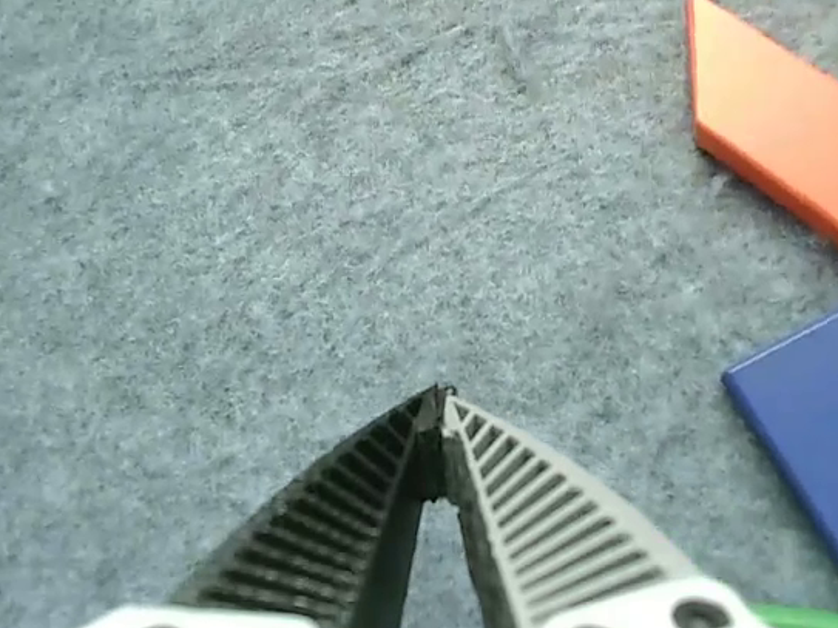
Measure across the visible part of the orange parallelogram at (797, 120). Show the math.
True size ≈ 2.6 cm
Edges: (752, 183), (830, 75)
Size in the image = sqrt((830 - 752)^2 + (183 - 75)^2) = 133 px
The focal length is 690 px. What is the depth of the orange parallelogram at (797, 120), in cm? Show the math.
Depth = focal length * true size / size in the image = 690 * 2.6 / 133 = 13.5 cm
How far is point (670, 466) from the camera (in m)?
0.143
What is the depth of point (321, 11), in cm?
19.3
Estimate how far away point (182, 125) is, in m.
0.196
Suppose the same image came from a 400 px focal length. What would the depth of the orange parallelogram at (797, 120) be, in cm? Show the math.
Depth = focal length * true size / size in the image = 400 * 2.6 / 133 = 7.8 cm
